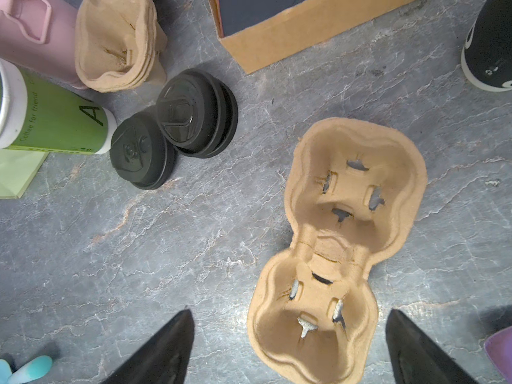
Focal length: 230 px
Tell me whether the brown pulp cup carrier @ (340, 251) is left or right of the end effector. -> right
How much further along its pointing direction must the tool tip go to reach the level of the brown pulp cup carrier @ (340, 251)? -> 86mm
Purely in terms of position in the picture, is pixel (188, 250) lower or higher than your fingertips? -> higher
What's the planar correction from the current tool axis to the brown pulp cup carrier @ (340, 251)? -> 44mm right, then 36mm down
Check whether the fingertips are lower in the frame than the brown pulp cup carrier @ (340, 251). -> yes
